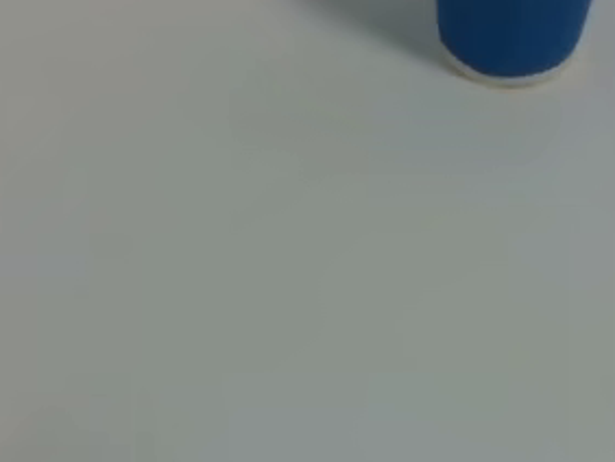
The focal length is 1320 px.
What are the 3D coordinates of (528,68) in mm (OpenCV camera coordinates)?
(84, -62, 508)

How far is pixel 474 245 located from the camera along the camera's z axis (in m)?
0.459

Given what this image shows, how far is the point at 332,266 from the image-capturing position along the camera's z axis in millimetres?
455

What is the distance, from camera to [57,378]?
42.8 cm

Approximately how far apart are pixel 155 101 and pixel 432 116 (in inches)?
4.17

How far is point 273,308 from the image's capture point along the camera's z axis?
443 millimetres

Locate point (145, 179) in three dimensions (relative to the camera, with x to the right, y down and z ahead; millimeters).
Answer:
(-59, -18, 487)

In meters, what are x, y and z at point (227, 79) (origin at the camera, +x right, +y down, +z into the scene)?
(-0.031, -0.059, 0.523)

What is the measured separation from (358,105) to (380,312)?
0.102 m

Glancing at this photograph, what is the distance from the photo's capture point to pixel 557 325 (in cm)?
43.4

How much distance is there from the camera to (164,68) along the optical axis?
1.733 ft

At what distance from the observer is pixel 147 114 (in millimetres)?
510

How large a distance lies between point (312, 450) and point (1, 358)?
10.8 cm

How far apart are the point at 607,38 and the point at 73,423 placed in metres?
0.263

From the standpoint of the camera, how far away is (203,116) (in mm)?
509

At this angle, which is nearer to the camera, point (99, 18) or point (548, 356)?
point (548, 356)

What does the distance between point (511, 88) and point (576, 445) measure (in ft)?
0.540

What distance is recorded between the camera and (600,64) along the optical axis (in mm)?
521

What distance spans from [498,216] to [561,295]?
41 millimetres
